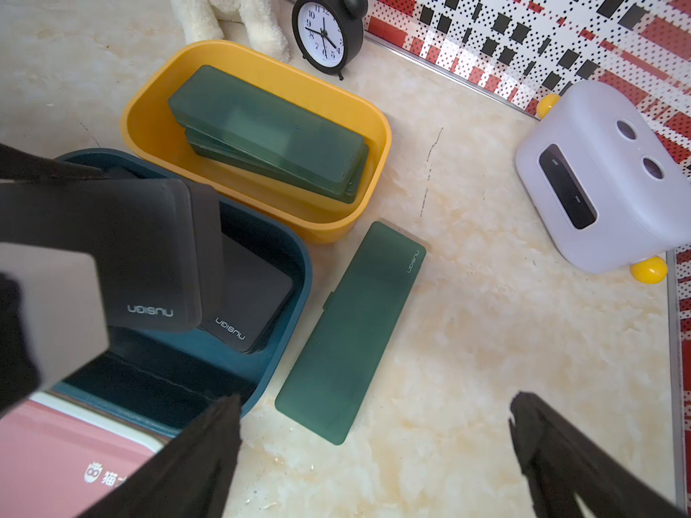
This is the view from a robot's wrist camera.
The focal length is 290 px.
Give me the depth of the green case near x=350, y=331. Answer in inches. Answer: around 11.2 in
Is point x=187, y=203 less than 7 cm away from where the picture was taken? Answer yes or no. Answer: no
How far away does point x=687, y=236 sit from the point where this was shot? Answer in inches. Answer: around 9.9 in
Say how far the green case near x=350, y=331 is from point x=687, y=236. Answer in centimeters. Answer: around 34.0 cm
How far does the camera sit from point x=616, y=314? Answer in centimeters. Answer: around 33.5 cm
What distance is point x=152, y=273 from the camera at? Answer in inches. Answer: around 6.1 in
